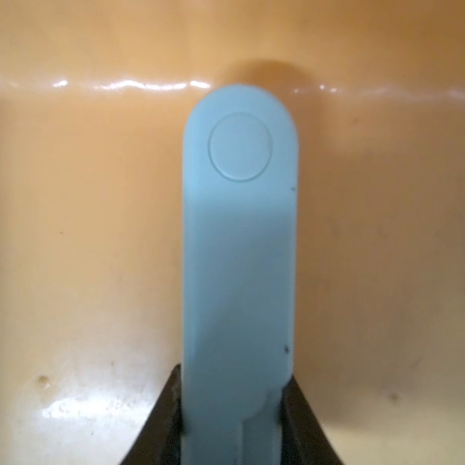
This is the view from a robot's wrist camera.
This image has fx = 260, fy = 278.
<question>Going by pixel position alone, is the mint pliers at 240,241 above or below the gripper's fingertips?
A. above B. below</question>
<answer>A</answer>
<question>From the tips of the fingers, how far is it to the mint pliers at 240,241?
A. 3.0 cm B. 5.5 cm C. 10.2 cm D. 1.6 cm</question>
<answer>B</answer>
